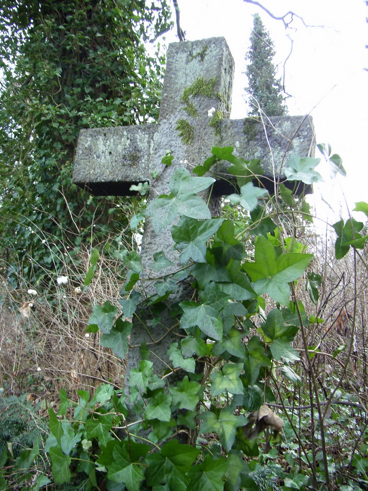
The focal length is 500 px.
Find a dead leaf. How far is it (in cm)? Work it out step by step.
Position in the image: (262, 422)
Opposite edges: (243, 429), (279, 416)
Span in pixels = √((279 - 243)² + (429 - 416)²) = 38 px
Actual span ≈ 7.4 cm
Distance = focal length · actual span / span in pixels = 500 · 7.4 / 38 = 97.4 cm
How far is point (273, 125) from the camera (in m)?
1.101
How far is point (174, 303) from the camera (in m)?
1.090
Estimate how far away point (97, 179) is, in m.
1.255
